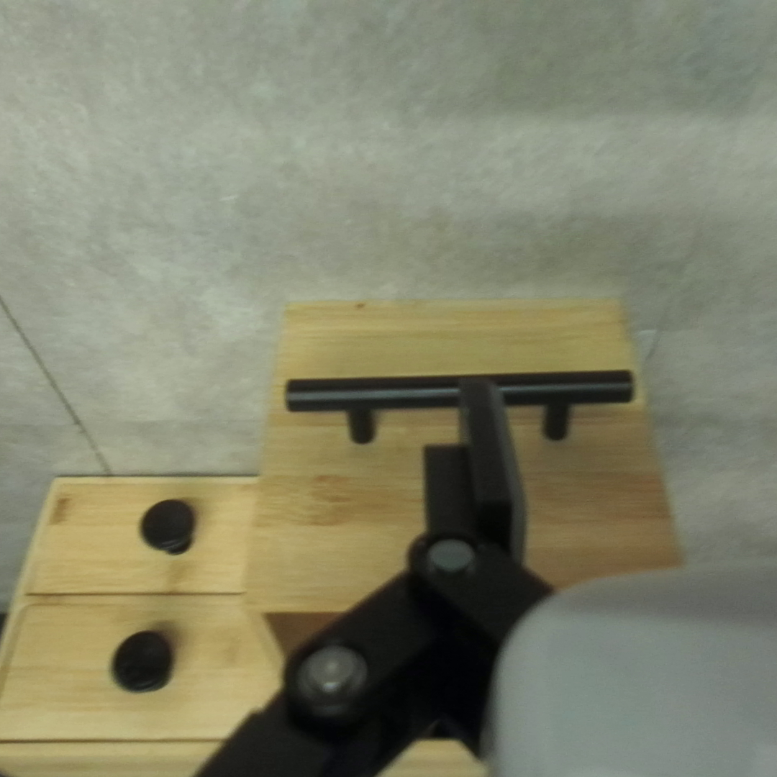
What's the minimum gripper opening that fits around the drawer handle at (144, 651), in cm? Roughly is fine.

Approximately 3 centimeters.

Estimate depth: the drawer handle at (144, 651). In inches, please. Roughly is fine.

Approximately 16 inches.

